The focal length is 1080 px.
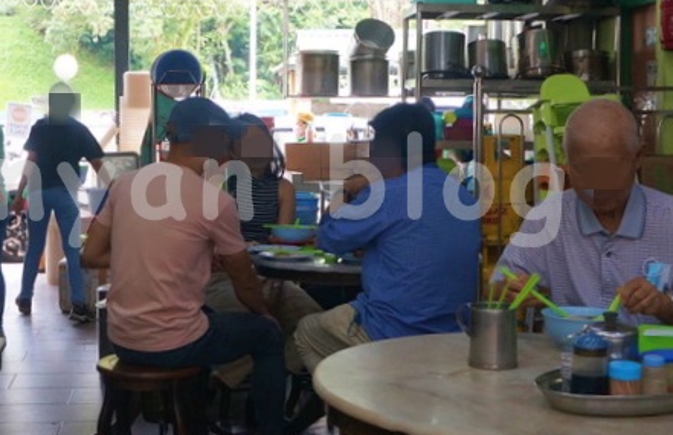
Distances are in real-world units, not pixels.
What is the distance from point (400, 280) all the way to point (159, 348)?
941mm

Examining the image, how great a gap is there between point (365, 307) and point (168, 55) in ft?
9.05

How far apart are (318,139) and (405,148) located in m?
6.68

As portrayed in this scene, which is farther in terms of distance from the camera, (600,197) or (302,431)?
(302,431)

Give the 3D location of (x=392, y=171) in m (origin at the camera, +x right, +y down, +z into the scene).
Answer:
(0.22, -0.18, 4.29)

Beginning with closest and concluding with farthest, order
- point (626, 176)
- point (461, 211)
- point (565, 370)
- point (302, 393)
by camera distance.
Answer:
point (565, 370) → point (626, 176) → point (461, 211) → point (302, 393)

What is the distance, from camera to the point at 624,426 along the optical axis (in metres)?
2.10

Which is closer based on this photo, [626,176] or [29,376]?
[626,176]

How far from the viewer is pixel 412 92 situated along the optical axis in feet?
26.0

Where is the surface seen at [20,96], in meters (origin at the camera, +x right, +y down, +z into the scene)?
(-6.27, -2.39, 20.93)

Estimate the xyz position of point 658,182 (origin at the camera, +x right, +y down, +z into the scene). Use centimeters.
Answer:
(173, -20, 611)

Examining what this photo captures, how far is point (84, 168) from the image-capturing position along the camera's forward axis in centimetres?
829

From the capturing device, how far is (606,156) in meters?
2.97

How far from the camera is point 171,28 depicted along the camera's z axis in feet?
66.9

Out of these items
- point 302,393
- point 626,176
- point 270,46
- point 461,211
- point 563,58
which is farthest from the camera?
point 270,46

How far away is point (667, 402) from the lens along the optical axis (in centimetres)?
219

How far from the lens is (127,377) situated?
13.3 feet

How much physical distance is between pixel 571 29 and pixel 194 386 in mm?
5120

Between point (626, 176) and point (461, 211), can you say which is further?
point (461, 211)

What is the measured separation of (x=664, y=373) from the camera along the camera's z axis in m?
2.24

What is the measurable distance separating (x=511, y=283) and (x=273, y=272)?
1.90 metres

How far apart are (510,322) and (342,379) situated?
1.43ft

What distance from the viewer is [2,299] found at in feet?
22.2
